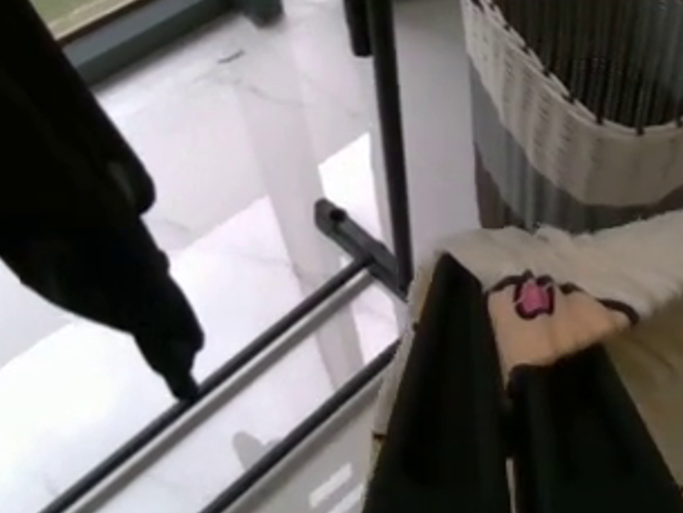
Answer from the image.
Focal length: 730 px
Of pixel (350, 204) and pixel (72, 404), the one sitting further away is pixel (350, 204).
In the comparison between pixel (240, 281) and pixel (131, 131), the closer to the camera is pixel (240, 281).
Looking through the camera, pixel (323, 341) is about 1037 mm away.
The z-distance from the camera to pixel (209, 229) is 1179 mm.
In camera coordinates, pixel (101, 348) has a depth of 1068 mm.
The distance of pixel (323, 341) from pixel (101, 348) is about 311 mm.
